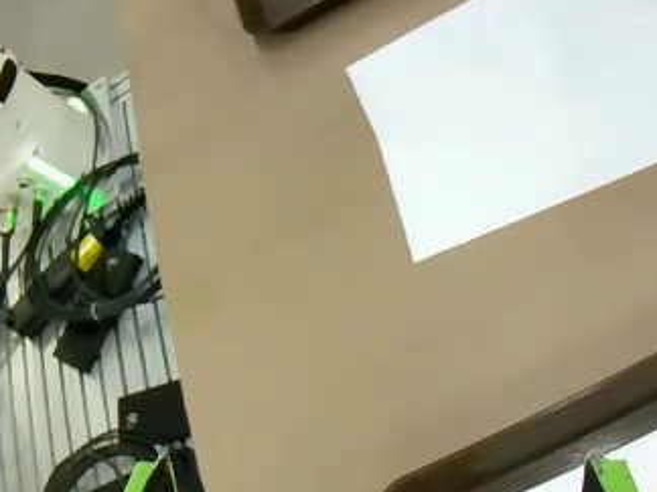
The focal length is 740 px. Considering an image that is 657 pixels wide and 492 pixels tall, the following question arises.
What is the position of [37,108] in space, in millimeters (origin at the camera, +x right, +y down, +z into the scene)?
(-365, -172, 862)

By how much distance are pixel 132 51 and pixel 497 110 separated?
45.3 centimetres

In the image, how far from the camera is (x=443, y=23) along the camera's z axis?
1.983 feet

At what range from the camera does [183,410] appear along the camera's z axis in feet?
2.196

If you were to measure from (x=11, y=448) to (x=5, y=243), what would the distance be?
0.872 ft

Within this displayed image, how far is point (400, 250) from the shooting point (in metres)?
0.525

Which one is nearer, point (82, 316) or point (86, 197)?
point (82, 316)

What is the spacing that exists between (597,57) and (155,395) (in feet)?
1.633

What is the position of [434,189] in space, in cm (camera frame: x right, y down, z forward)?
(7.8, -4.2, 53.5)

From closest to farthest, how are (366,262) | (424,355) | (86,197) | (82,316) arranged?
(424,355)
(366,262)
(82,316)
(86,197)

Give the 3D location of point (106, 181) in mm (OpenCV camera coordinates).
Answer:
(-282, -82, 903)

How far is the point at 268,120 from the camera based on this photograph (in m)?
0.645

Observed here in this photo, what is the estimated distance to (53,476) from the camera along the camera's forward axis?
0.709m

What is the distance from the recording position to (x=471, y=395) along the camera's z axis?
45.4 centimetres

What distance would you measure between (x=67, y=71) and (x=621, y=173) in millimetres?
2363

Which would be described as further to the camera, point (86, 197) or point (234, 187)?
point (86, 197)

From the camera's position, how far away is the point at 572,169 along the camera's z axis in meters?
0.490

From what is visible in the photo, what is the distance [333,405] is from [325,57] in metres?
0.318

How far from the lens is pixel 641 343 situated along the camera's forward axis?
16.46 inches

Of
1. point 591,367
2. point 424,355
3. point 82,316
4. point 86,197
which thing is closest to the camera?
point 591,367

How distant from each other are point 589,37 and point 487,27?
88mm

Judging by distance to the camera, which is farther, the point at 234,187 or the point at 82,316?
the point at 82,316

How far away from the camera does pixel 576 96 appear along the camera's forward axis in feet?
1.686
